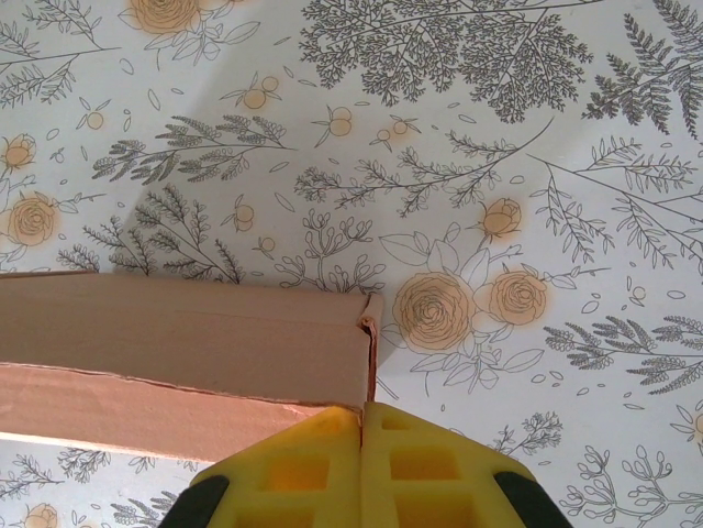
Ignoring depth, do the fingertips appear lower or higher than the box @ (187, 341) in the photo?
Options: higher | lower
lower
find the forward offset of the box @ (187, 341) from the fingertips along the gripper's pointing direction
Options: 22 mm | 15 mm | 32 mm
32 mm
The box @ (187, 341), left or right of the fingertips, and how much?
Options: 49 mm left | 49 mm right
49 mm left
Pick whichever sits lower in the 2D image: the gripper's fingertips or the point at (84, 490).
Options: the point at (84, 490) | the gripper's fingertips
the point at (84, 490)
